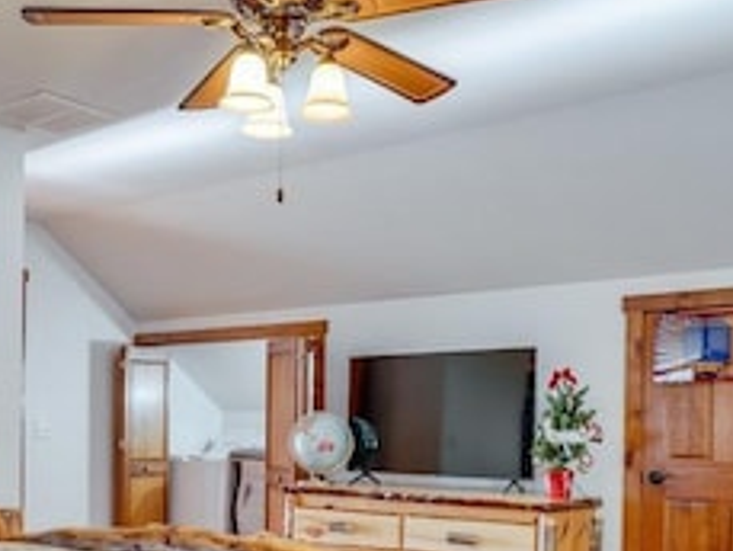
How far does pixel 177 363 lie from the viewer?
25.3ft

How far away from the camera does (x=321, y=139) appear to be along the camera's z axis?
459 cm

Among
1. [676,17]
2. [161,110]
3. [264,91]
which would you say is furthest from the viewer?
[161,110]

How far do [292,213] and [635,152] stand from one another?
6.17ft

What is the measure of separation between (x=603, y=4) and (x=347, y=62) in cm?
94

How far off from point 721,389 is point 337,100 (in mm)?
2848

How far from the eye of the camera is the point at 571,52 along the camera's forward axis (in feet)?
11.8

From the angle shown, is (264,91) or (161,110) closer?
(264,91)

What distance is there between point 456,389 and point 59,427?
9.59ft

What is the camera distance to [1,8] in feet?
9.78

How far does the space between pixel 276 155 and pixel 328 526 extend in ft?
6.53

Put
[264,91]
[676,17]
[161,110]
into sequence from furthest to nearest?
[161,110] → [676,17] → [264,91]

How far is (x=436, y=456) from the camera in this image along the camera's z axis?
524 centimetres

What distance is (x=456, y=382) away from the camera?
5246 mm

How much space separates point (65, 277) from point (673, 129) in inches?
164

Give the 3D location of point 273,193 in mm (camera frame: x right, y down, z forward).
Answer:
(-534, -418, 5212)

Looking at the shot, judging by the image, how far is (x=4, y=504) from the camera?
3.88 meters

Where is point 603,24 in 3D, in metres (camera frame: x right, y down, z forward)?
(0.75, -0.79, 3.36)

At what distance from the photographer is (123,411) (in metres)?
6.66

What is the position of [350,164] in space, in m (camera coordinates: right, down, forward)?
(-0.11, -0.53, 4.89)

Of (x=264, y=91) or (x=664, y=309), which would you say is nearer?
(x=264, y=91)

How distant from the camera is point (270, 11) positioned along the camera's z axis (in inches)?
95.6
